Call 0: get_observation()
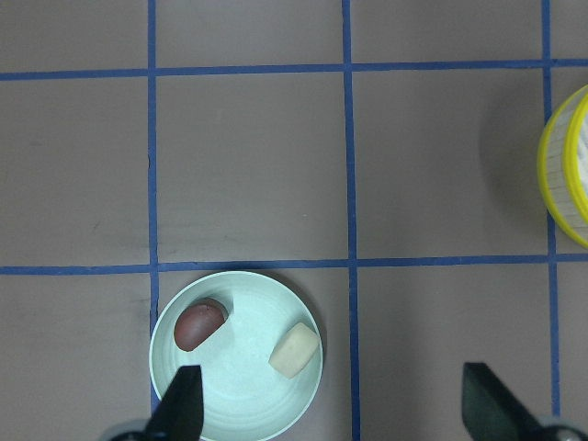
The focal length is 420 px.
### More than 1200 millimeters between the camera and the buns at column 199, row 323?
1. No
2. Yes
1

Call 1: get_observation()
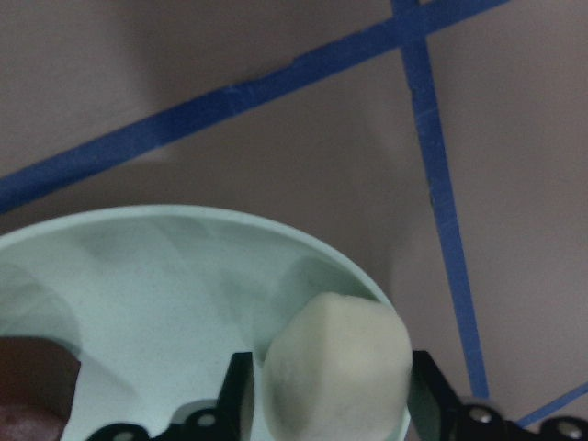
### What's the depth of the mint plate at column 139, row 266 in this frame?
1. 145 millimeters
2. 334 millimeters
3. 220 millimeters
1

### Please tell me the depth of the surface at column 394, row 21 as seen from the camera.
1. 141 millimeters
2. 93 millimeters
1

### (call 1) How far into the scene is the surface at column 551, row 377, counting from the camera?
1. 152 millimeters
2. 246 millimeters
2

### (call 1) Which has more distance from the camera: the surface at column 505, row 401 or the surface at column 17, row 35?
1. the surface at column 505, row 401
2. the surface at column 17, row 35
1

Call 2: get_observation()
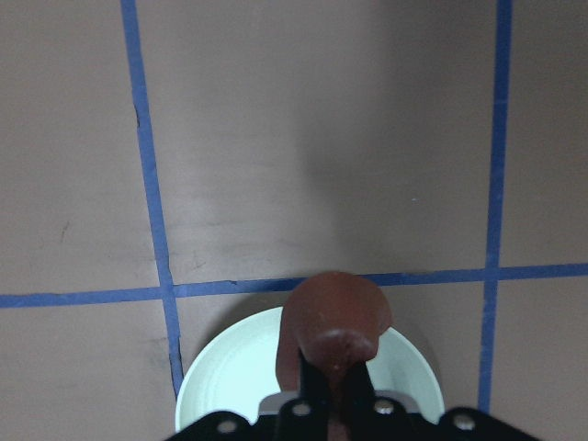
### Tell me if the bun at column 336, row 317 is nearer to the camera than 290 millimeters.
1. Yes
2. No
1

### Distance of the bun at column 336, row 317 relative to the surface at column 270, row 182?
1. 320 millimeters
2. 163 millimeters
2

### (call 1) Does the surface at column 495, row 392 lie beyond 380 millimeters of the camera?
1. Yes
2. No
2

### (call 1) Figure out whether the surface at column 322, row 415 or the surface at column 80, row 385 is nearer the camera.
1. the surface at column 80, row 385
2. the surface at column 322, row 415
2

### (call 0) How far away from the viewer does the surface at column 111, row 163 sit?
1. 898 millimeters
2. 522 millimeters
2

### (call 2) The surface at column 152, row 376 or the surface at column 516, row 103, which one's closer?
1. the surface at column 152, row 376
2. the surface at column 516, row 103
2

